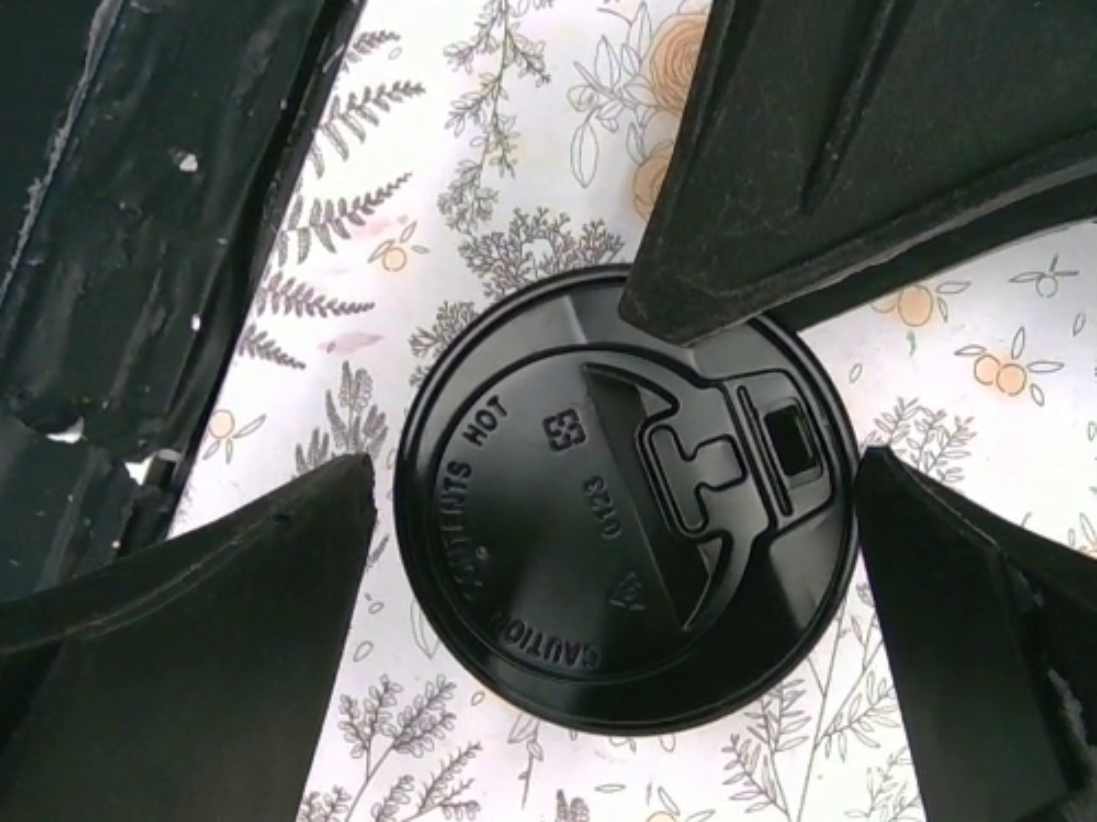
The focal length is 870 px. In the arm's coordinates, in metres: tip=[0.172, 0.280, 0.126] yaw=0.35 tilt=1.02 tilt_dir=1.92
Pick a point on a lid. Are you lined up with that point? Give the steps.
Lid: at (624, 503)
Spot straight below the gripper: (613, 475)
Offset right in the picture ≈ 0.001 m
Offset up in the picture ≈ -0.005 m
Picture right, in the arm's axes = (cos(yaw), sin(yaw)) = (cos(0.35), sin(0.35)) = (0.939, 0.343)
Picture up, in the arm's axes = (-sin(yaw), cos(yaw)) = (-0.343, 0.939)
Move = offset right × picture right + offset up × picture up = 0.001 × (0.939, 0.343) + (-0.005) × (-0.343, 0.939) = (0.003, -0.004) m
New position = tip + move = (0.172, 0.280) + (0.003, -0.004) = (0.175, 0.276) m
Length of the move = √(0.003² + (-0.004)²) = 0.005 m
Lined up (within 0.02 m)? 0.005 < 0.02, so yes
